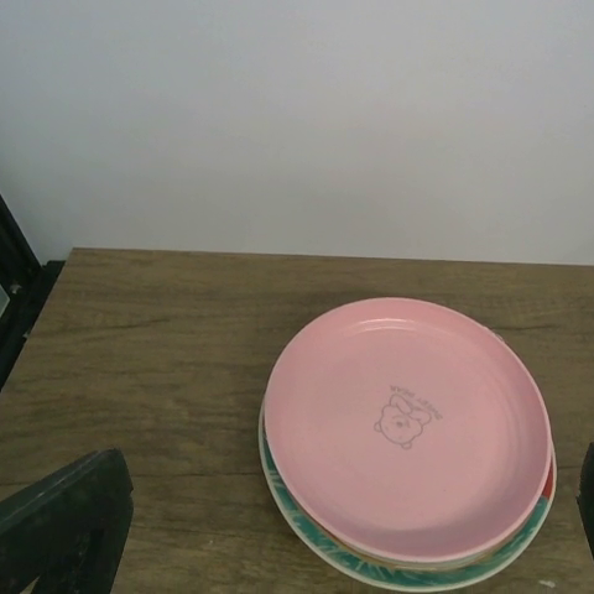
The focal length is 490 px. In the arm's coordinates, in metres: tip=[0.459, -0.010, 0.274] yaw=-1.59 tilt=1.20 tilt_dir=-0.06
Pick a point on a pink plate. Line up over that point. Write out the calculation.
Pink plate: at (405, 417)
Spot straight below the gripper: below the image
Offset right in the image: about 0.057 m
Offset up in the image: about 0.143 m
Image right, in the arm's axes = (cos(yaw), sin(yaw)) = (cos(-1.59), sin(-1.59)) = (-0.019, -1.000)
Image up, in the arm's axes = (-sin(yaw), cos(yaw)) = (1.000, -0.019)
Move = offset right * image right + offset up * image up = 0.057 * (-0.019, -1.000) + 0.143 * (1.000, -0.019) = (0.142, -0.060) m
Goal = tip + move = (0.459, -0.010) + (0.142, -0.060) = (0.601, -0.070) m
Length of the move = sqrt(0.142^2 + (-0.060)^2) = 0.154 m
Lined up to begin with (within 0.02 m)? 0.154 >= 0.02, so no
